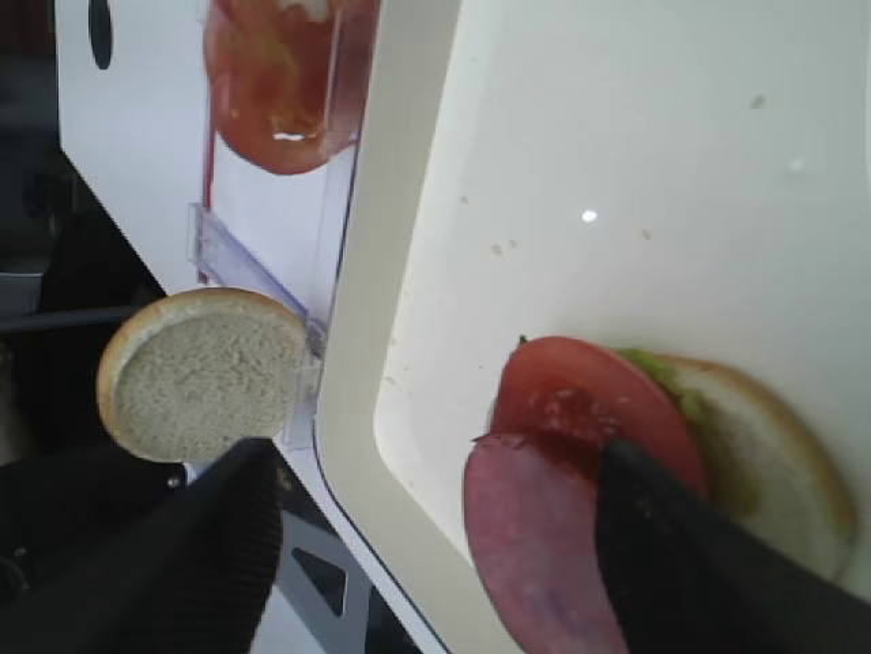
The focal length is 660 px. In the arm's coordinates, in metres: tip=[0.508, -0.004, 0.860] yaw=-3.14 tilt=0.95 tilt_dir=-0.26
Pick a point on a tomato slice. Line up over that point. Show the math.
Tomato slice: at (585, 397)
Going straight down, the gripper lands at: (576, 445)
Gap right in the picture ≈ -0.007 m
Gap up in the picture ≈ 0.007 m
Picture right, in the arm's axes = (cos(yaw), sin(yaw)) = (cos(-3.14), sin(-3.14)) = (-1.000, -0.002)
Picture up, in the arm's axes = (-sin(yaw), cos(yaw)) = (0.002, -1.000)
Move = gap right × picture right + gap up × picture up = -0.007 × (-1.000, -0.002) + 0.007 × (0.002, -1.000) = (0.007, -0.007) m
Target = tip + move = (0.508, -0.004) + (0.007, -0.007) = (0.515, -0.011) m
Length of the move = √(0.007² + (-0.007)²) = 0.010 m
Lined up before moving (within 0.02 m)? 0.010 < 0.02, so yes
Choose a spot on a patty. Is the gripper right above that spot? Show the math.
Patty: at (538, 547)
Going straight down, the gripper lands at: (576, 445)
Gap right in the picture ≈ -0.010 m
Gap up in the picture ≈ -0.028 m
Picture right, in the arm's axes = (cos(yaw), sin(yaw)) = (cos(-3.14), sin(-3.14)) = (-1.000, -0.002)
Picture up, in the arm's axes = (-sin(yaw), cos(yaw)) = (0.002, -1.000)
Move = gap right × picture right + gap up × picture up = -0.010 × (-1.000, -0.002) + (-0.028) × (0.002, -1.000) = (0.010, 0.028) m
Target = tip + move = (0.508, -0.004) + (0.010, 0.028) = (0.518, 0.024) m
Length of the move = √(0.010² + 0.028²) = 0.030 m
Lined up (within 0.02 m)? 0.030 ≥ 0.02, so no
